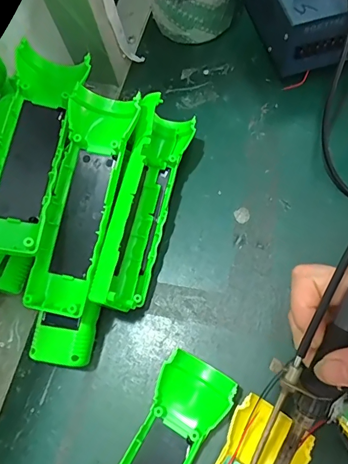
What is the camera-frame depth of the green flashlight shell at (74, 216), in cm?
29.0
